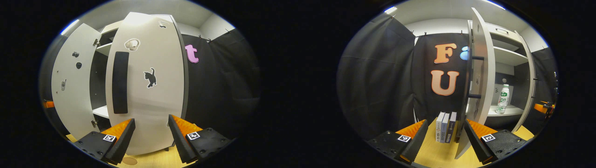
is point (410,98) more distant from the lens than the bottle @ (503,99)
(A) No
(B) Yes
B
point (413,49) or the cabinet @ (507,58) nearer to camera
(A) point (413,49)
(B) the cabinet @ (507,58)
B
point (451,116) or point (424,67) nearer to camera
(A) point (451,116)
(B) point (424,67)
A
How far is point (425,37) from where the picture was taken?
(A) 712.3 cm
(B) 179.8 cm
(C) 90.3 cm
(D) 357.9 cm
C
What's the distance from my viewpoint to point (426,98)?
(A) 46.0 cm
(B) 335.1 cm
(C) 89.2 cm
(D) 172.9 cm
C
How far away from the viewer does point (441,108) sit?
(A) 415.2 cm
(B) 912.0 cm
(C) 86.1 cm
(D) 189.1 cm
C
